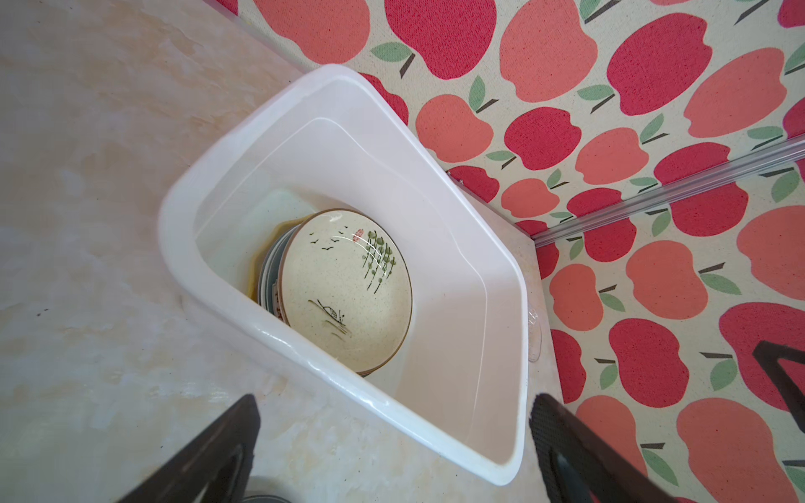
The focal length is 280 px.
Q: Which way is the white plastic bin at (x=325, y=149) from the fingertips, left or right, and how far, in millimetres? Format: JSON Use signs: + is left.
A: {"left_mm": 79}
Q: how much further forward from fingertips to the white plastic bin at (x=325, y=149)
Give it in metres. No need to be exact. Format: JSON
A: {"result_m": 0.26}
